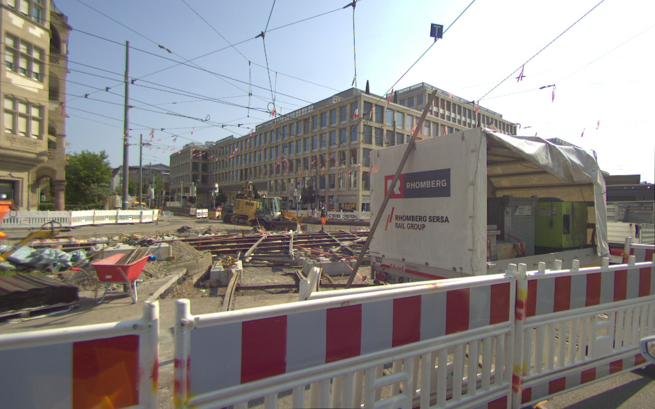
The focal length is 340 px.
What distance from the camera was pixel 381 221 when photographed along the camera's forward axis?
533 cm

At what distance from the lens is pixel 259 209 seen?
89.0 ft

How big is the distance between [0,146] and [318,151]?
153ft

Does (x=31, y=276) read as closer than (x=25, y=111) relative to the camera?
Yes

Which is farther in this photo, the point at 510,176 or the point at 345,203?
the point at 345,203

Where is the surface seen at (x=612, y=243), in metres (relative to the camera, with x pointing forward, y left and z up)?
(7.04, -5.93, -0.74)

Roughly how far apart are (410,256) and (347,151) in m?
52.8

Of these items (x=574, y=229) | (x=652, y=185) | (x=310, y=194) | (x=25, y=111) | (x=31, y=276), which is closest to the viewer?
(x=574, y=229)

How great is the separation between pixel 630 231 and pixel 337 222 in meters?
34.9

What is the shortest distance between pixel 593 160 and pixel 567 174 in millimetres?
750

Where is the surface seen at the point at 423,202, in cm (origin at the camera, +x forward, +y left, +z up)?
(460, -128, 6)

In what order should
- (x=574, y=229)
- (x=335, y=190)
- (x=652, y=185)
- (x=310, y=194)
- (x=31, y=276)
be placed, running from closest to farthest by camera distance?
(x=574, y=229)
(x=31, y=276)
(x=652, y=185)
(x=310, y=194)
(x=335, y=190)

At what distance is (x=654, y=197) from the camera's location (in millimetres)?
9022

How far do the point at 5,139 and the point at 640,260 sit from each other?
28465 mm

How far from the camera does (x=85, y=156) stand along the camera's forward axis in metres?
49.7

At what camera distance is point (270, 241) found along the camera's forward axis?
15513 mm

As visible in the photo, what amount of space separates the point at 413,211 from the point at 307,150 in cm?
6167

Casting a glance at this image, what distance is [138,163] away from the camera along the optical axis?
37.2 metres

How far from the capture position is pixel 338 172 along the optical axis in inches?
2317

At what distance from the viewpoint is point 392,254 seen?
5.14 metres

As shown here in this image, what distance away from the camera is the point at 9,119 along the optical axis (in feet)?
67.4

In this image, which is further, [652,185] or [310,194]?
[310,194]

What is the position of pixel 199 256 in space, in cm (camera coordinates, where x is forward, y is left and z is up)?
(917, 355, -131)
